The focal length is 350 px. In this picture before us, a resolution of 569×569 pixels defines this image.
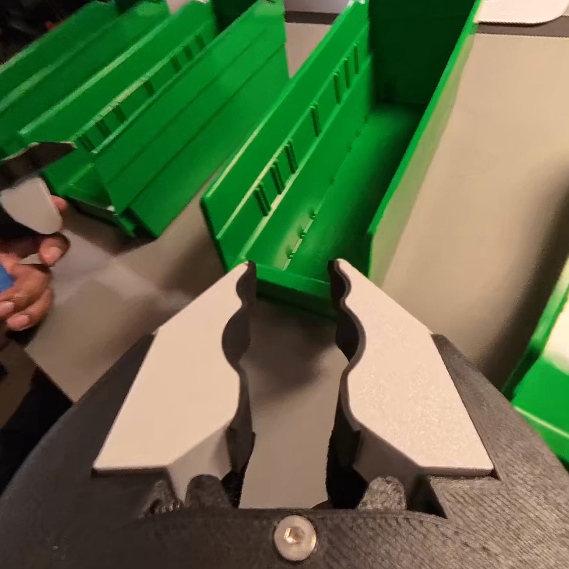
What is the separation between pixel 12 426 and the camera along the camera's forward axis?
0.457 meters

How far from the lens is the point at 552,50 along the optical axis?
371 mm

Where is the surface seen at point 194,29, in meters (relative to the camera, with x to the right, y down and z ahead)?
(-0.100, -0.287, 0.417)

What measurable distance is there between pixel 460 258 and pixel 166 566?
26.5cm

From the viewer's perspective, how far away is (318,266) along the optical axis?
11.23 inches

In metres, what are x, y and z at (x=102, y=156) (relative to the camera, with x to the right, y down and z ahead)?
(-0.134, -0.093, 0.271)

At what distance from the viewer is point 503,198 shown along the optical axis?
11.01 inches

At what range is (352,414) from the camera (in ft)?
0.236

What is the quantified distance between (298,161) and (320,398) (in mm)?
179

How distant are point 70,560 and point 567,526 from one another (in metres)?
0.076

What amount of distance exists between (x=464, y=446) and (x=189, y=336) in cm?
6.8

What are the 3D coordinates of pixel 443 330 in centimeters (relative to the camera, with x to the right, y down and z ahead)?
(10.8, 3.2, 23.1)

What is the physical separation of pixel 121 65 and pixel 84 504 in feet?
1.339

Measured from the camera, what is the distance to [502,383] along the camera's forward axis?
203 mm

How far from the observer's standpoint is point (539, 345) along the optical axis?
0.117 meters

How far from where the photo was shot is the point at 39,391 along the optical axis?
48.4 centimetres

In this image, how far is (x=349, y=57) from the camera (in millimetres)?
310
